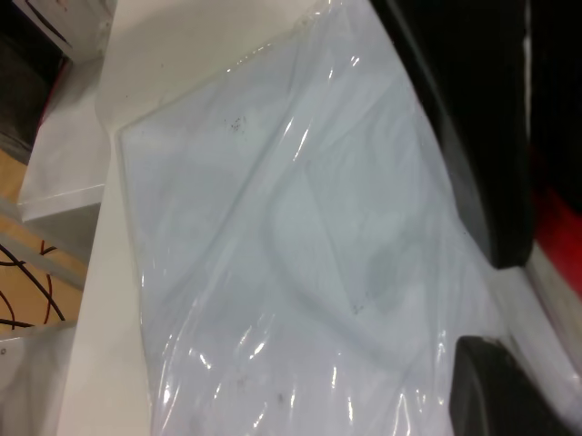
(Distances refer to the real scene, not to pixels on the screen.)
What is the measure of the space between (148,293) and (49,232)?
73.2cm

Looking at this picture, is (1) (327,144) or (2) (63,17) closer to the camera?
(1) (327,144)

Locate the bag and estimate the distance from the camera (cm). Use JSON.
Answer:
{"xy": [273, 227], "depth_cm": 28.0}

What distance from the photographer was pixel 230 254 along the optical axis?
0.932 feet

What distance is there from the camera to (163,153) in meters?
0.34

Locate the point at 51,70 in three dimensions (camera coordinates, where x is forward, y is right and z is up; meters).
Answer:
(1.119, -0.470, 0.306)

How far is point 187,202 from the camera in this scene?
315 mm

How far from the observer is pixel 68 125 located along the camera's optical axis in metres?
1.00

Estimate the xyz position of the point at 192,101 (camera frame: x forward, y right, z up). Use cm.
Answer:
(35.5, -6.0, 7.8)

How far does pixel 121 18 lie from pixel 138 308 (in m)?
0.26

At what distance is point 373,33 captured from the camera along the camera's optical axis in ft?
1.02

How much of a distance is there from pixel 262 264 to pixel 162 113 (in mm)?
146

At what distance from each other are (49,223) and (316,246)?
782 mm

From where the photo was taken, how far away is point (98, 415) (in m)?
0.28

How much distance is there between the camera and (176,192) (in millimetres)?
323

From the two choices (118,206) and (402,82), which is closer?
(402,82)

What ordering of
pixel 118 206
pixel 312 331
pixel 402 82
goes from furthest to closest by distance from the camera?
pixel 118 206
pixel 402 82
pixel 312 331

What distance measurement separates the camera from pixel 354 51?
0.31 meters
